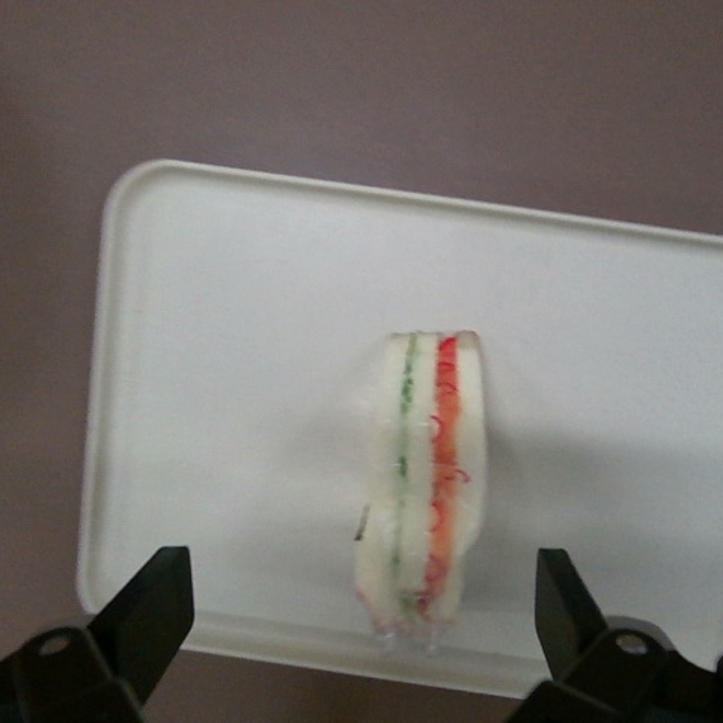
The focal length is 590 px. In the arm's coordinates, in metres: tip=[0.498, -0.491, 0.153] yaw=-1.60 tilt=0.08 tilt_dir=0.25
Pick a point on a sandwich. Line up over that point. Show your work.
Sandwich: pixel (425, 482)
Where the gripper would land: (390, 463)
Gap right in the image ≈ 0.016 m
Gap up in the image ≈ -0.009 m
Image right, in the arm's axes = (cos(yaw), sin(yaw)) = (cos(-1.60), sin(-1.60)) = (-0.029, -1.000)
Image up, in the arm's axes = (-sin(yaw), cos(yaw)) = (1.000, -0.029)
Move = gap right × image right + gap up × image up = 0.016 × (-0.029, -1.000) + (-0.009) × (1.000, -0.029) = (-0.009, -0.016) m
Target = tip + move = (0.498, -0.491) + (-0.009, -0.016) = (0.489, -0.507) m
Length of the move = √((-0.009)² + (-0.016)²) = 0.018 m
Lined up before the move (within 0.02 m)? 0.018 < 0.02, so yes
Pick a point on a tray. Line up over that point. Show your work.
Tray: pixel (228, 332)
Where the gripper would land: (390, 463)
Gap right in the image ≈ -0.089 m
Gap up in the image ≈ 0.059 m
Image right, in the arm's axes = (cos(yaw), sin(yaw)) = (cos(-1.60), sin(-1.60)) = (-0.029, -1.000)
Image up, in the arm's axes = (-sin(yaw), cos(yaw)) = (1.000, -0.029)
Move = gap right × image right + gap up × image up = -0.089 × (-0.029, -1.000) + 0.059 × (1.000, -0.029) = (0.062, 0.087) m
Target = tip + move = (0.498, -0.491) + (0.062, 0.087) = (0.560, -0.404) m
Length of the move = √(0.062² + 0.087²) = 0.107 m
Lined up before the move (within 0.02 m)? 0.107 ≥ 0.02, so no
